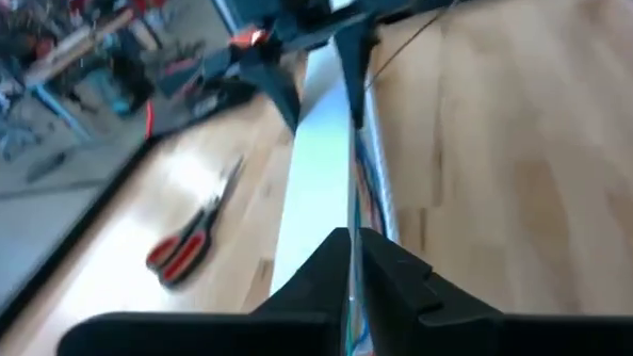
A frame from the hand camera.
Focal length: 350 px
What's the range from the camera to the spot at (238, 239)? 375 mm, roughly.
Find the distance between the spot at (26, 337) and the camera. The spot at (26, 337) sits about 382 mm away.
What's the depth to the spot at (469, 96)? 406 mm.
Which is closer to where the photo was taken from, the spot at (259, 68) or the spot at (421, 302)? The spot at (421, 302), it seems.
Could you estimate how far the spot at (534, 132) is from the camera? Maybe 331 mm.
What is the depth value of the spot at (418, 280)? Depth: 69 mm.
